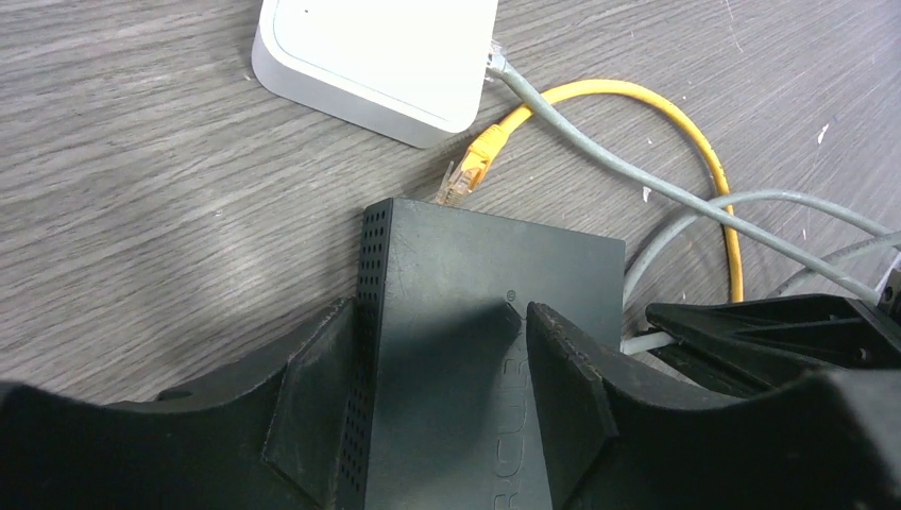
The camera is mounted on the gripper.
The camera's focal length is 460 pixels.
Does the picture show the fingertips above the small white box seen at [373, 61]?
No.
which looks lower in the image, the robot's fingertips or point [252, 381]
In the image, point [252, 381] appears lower than the robot's fingertips.
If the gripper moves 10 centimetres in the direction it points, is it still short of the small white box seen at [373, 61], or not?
No.
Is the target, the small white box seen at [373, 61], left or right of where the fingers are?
Left, that's it.
